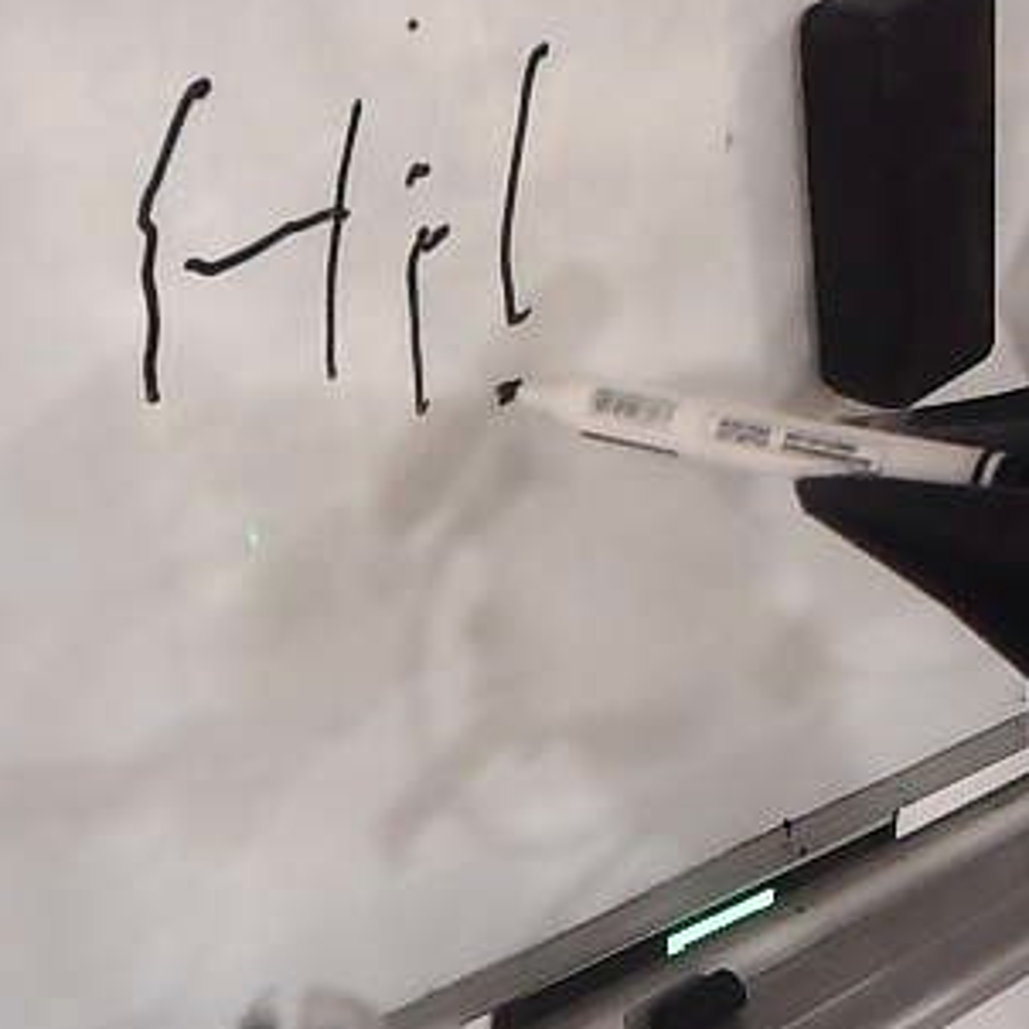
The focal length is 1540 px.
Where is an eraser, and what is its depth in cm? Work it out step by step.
Position in the image: (901, 182)
Opposite edges: (802, 182), (993, 182)
Span in pixels = 993 - 802 = 191 px
Actual span: about 5.6 cm
Distance from the camera = focal length * actual span / span in pixels = 1540 * 5.6 / 191 = 45.2 cm
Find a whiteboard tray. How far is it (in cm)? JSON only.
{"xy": [816, 948], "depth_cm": 56.4}
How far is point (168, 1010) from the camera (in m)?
0.42
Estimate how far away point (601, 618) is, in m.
0.46
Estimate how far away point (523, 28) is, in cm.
36.7
